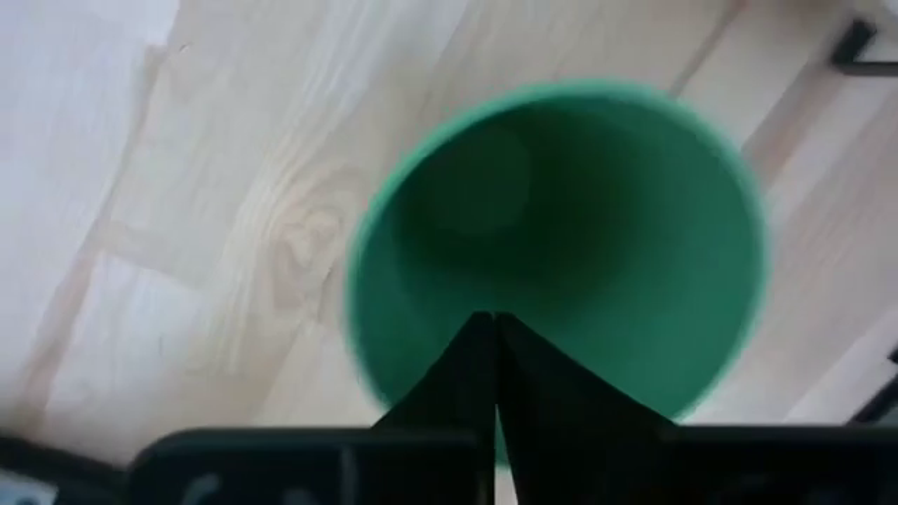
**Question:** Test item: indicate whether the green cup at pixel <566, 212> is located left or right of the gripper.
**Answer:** Should be right.

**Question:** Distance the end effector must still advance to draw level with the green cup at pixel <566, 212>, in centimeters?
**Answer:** About 7.7 centimeters.

